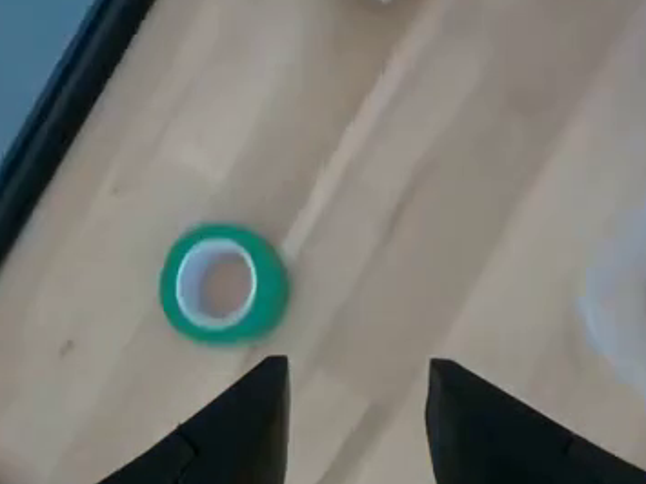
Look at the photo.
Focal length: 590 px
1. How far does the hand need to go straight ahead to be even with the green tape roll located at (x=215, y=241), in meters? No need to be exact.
0.18m
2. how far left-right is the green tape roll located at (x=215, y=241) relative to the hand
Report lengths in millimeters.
52mm left
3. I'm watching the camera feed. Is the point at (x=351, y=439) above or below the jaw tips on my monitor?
below
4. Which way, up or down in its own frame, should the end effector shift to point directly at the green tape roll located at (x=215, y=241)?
down
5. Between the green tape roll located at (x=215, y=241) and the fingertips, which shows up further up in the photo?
the green tape roll located at (x=215, y=241)
